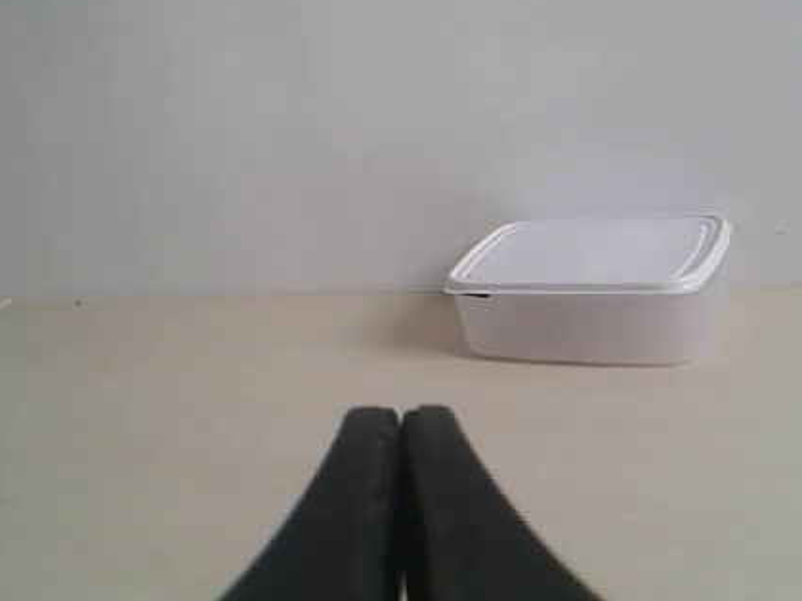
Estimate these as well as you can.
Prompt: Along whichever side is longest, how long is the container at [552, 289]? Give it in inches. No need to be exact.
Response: 7 inches

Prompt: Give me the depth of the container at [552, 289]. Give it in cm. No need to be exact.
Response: 64 centimeters

